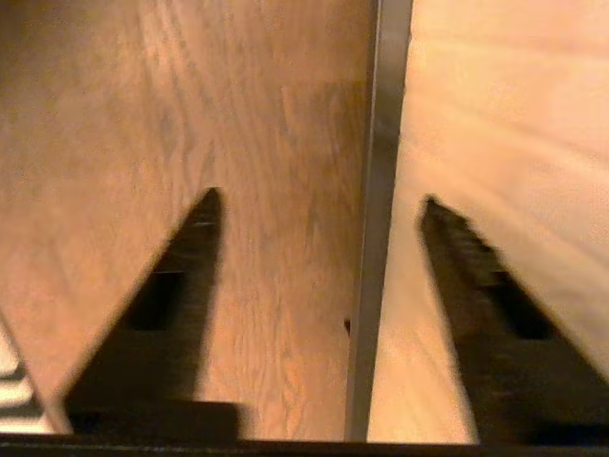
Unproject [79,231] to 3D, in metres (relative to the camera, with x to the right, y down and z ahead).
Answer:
(-0.255, 0.003, 0.450)

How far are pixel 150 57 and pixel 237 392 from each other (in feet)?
1.564

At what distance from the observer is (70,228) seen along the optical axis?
1.463ft

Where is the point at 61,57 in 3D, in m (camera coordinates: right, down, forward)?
(-0.228, -0.160, 0.371)

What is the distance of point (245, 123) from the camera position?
435mm

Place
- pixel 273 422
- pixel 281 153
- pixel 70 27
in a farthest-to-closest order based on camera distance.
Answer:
pixel 273 422
pixel 281 153
pixel 70 27

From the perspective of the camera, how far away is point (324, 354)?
2.014 feet

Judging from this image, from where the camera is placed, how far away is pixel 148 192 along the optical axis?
446mm

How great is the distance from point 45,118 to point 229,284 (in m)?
0.276

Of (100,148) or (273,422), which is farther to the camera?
(273,422)

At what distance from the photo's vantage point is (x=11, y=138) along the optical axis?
39.2 centimetres

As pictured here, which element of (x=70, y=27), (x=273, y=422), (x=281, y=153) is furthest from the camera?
(x=273, y=422)

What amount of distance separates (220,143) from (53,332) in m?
0.325

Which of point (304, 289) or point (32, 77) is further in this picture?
point (304, 289)

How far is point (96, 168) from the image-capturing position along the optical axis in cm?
42.3

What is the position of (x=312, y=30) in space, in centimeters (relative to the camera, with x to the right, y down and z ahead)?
(0.7, -19.7, 40.7)

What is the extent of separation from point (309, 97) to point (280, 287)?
0.246 m

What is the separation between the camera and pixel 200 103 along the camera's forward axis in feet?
1.364

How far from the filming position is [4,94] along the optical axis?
14.72 inches

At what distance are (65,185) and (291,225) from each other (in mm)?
255

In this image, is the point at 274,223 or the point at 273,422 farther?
the point at 273,422

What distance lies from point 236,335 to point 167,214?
204 mm

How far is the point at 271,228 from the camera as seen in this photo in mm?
499
